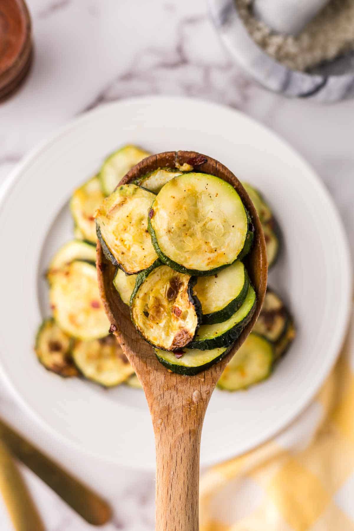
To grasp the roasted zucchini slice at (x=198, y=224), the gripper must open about 4.4 centimetres.
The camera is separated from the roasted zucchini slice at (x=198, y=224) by 32.9 centimetres.
